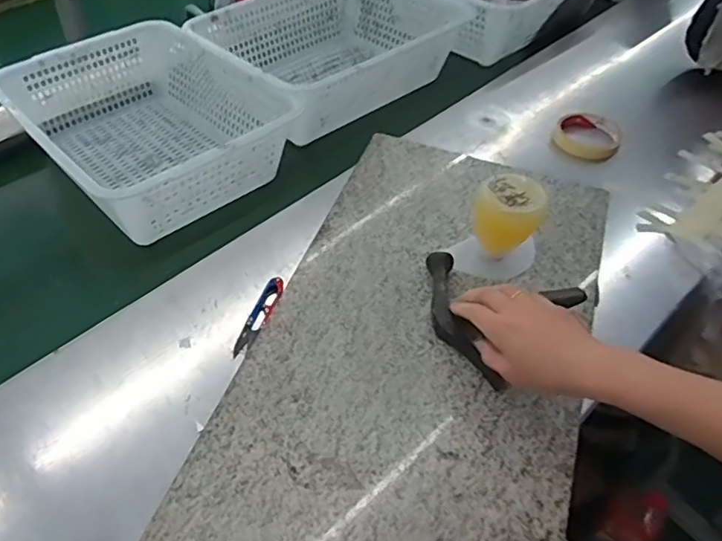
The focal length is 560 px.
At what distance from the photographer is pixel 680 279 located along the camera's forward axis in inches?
27.47

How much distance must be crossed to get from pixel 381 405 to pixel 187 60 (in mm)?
654

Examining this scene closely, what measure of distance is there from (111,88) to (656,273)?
2.699 ft

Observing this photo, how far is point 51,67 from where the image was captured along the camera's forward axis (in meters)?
0.81

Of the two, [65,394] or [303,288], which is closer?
[65,394]

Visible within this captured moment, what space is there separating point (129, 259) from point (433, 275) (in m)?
0.38

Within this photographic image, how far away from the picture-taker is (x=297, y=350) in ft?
1.78

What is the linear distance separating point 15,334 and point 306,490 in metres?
0.38

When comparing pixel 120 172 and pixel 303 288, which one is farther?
pixel 120 172

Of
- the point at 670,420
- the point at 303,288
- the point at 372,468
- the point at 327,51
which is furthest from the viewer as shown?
the point at 327,51

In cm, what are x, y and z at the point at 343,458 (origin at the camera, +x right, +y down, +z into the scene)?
(-1.7, 16.2, 47.6)

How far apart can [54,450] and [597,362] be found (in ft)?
1.49

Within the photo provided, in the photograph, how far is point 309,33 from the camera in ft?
3.54

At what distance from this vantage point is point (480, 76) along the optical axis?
1.10 meters

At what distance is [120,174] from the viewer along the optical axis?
78.9 cm

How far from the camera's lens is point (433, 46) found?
39.66 inches

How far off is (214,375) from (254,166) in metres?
0.34

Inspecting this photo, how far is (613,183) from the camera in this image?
79.1 centimetres

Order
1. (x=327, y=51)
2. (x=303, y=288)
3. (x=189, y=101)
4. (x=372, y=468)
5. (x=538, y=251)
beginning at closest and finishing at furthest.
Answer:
(x=372, y=468)
(x=303, y=288)
(x=538, y=251)
(x=189, y=101)
(x=327, y=51)

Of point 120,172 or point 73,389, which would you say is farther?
point 120,172

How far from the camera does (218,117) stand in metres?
0.86

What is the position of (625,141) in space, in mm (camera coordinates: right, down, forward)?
(355, -174, 860)

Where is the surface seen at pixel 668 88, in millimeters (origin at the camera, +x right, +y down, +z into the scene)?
(469, -281, 994)
